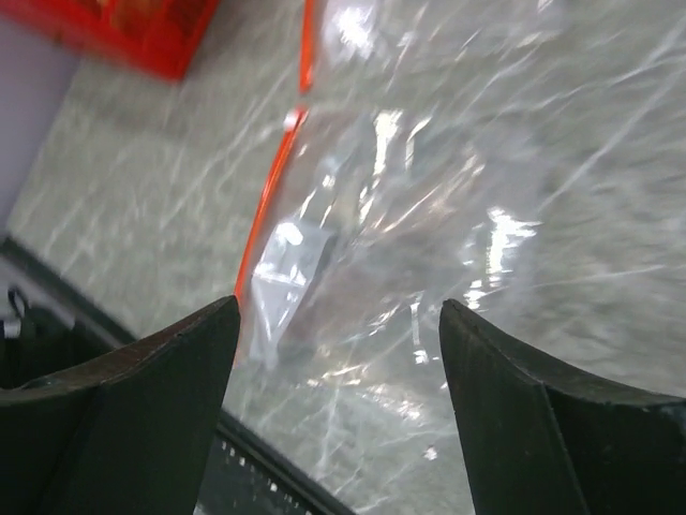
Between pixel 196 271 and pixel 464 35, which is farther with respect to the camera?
pixel 196 271

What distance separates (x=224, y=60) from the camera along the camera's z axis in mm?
494

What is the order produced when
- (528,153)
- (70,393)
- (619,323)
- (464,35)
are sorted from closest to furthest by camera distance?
(70,393) < (619,323) < (528,153) < (464,35)

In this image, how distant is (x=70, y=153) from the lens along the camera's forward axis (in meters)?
0.588

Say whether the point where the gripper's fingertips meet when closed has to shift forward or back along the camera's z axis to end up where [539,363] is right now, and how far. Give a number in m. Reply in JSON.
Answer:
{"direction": "back", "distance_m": 0.060}

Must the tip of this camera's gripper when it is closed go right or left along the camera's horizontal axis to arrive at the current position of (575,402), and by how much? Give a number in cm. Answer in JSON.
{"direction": "right", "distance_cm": 3.8}

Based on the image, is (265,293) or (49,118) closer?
(265,293)

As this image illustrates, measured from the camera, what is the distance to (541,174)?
12.70 inches

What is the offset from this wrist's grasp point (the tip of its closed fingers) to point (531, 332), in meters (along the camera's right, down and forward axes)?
(0.136, 0.037, 0.155)

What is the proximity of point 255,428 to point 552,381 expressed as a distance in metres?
0.356

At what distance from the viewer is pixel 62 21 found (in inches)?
15.47

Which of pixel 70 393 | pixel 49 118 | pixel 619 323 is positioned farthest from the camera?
pixel 49 118

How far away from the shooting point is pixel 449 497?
12.02 inches

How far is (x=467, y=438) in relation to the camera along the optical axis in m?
0.114

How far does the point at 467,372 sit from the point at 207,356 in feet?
0.237

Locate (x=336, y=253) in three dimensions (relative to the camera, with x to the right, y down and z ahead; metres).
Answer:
(-0.013, -0.001, 0.383)

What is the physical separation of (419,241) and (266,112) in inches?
8.94

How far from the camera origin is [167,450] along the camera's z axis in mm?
95

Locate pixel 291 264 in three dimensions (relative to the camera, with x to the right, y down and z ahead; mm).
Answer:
(-57, 9, 401)

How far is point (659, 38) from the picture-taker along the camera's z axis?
307 mm

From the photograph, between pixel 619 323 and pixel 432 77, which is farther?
pixel 432 77

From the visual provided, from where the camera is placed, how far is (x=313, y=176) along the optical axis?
1.343ft

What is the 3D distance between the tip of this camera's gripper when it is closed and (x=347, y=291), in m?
0.222

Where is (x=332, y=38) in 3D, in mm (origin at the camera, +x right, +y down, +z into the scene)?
(-19, -224, 433)

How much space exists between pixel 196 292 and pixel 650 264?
399mm

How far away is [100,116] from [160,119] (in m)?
0.123

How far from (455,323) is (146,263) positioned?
17.42 inches
